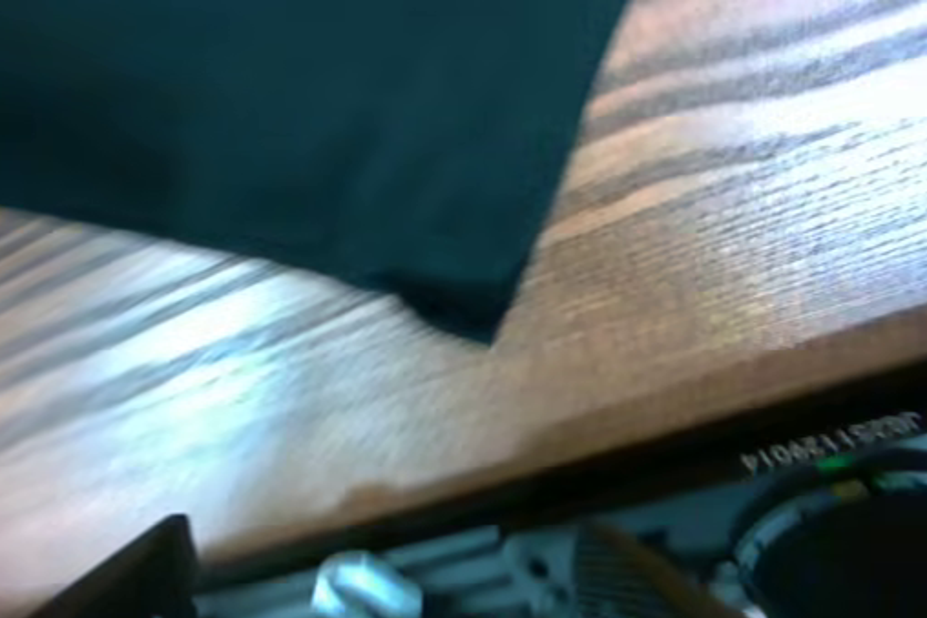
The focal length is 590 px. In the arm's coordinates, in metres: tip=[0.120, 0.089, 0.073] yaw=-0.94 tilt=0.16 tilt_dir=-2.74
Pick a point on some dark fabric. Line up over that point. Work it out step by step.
Dark fabric: pixel (327, 135)
Going straight down, the gripper lands at: (410, 280)
Error right in the image ≈ -0.021 m
Error up in the image ≈ 0.040 m
Image right, in the arm's axes = (cos(yaw), sin(yaw)) = (cos(-0.94), sin(-0.94)) = (0.590, -0.808)
Image up, in the arm's axes = (-sin(yaw), cos(yaw)) = (0.808, 0.590)
Move = error right × image right + error up × image up = -0.021 × (0.590, -0.808) + 0.040 × (0.808, 0.590) = (0.020, 0.041) m
New position = tip + move = (0.120, 0.089) + (0.020, 0.041) = (0.140, 0.130) m
Length of the move = √(0.020² + 0.041²) = 0.046 m
Lined up before moving (within 0.02 m)? 0.046 ≥ 0.02, so no
